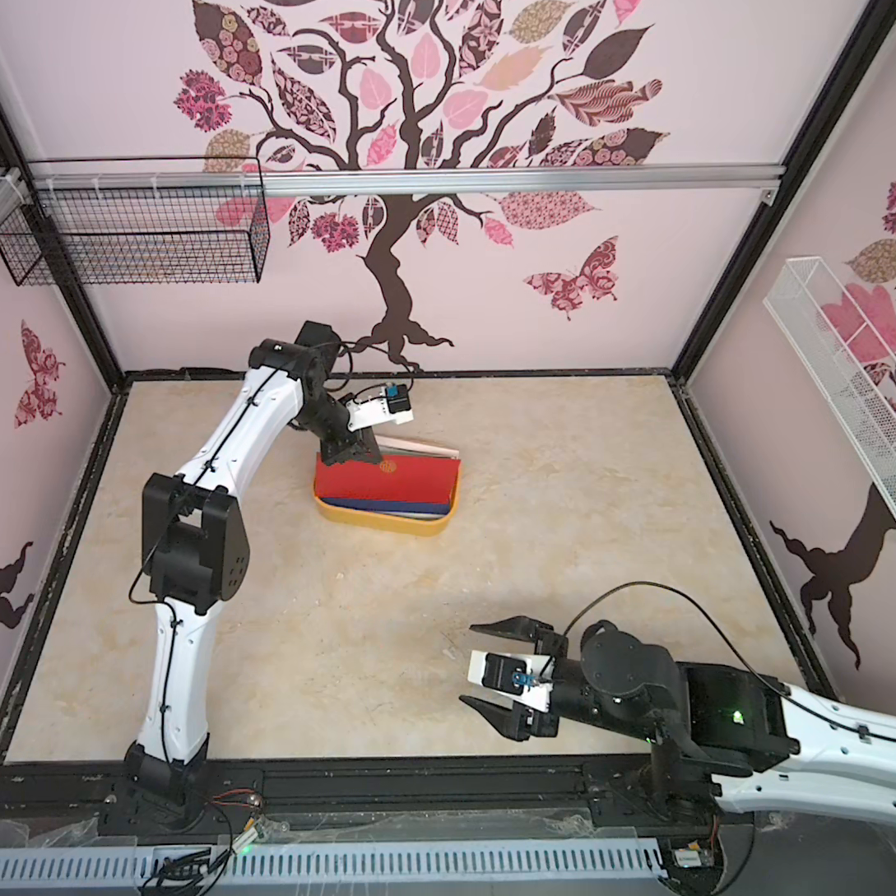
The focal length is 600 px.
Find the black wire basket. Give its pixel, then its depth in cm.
(44, 242), 100.1 cm
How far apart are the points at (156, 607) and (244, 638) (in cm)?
32.5
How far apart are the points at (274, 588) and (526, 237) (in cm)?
74.0
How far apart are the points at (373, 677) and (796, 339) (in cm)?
80.0
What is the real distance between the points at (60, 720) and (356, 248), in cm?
87.3
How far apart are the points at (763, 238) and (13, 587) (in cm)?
134.9
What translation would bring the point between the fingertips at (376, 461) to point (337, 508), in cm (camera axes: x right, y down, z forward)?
-6.2, 8.0, 5.9
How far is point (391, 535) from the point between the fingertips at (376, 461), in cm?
15.3
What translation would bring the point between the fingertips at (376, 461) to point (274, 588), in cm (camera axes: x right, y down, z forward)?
-16.2, 20.4, 3.9
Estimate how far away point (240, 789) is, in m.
0.76
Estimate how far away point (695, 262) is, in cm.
109.2
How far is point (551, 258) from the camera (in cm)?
108.5
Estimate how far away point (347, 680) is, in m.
0.85
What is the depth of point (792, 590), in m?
0.97
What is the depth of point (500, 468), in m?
1.09
